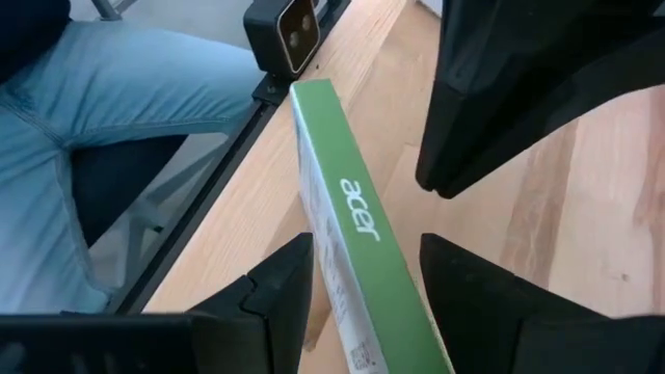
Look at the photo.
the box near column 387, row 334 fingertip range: 3 cm
